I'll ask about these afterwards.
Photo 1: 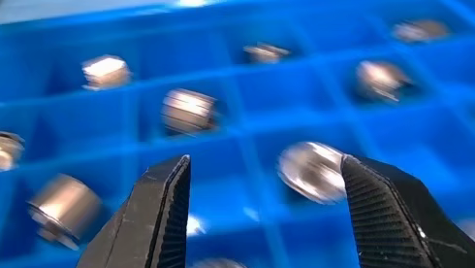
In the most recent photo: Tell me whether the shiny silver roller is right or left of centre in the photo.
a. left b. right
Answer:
a
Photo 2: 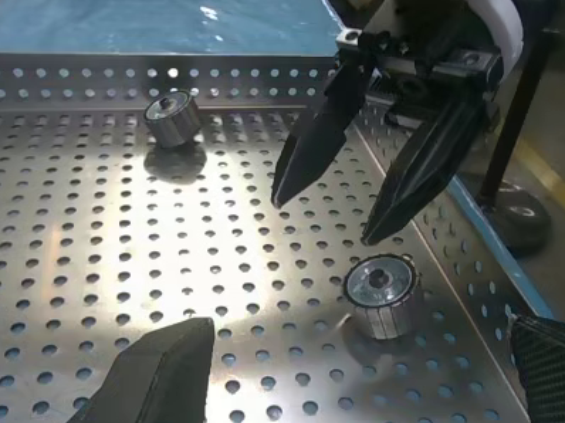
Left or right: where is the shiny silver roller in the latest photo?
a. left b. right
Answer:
a
